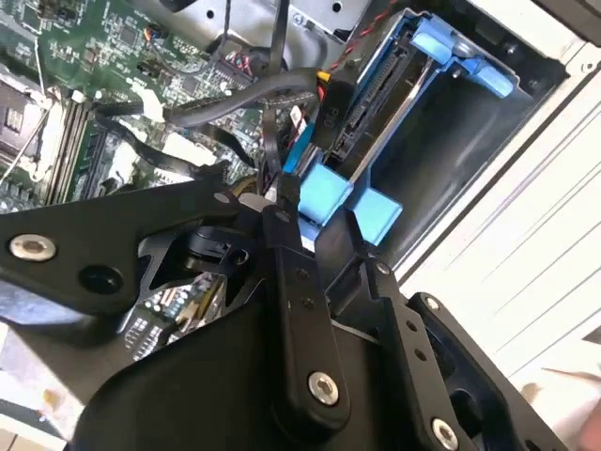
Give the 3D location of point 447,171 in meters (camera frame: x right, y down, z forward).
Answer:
(0.083, -0.030, 0.207)

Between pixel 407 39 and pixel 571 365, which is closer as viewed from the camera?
pixel 407 39

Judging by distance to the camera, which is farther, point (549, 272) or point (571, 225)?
point (549, 272)

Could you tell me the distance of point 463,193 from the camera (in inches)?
6.77

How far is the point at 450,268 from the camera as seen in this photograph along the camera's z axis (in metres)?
0.383

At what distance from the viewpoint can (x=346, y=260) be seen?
0.123 m

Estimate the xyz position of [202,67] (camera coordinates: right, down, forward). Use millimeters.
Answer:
(-79, -128, 298)

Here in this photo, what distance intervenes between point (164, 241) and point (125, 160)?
11.54 inches

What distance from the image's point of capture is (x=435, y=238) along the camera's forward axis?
0.181 m

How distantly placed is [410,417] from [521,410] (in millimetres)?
36

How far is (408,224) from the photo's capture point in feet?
0.693

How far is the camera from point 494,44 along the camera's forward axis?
0.489 ft

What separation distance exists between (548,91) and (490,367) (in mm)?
120

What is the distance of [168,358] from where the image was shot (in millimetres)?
63

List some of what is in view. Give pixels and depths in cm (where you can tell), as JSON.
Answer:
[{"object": "black connector", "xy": [329, 118]}, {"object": "disk", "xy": [389, 99], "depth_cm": 16.4}]

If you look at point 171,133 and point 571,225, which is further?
point 571,225

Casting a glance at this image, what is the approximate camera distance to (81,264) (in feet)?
0.215

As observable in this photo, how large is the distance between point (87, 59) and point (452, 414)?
35.7cm
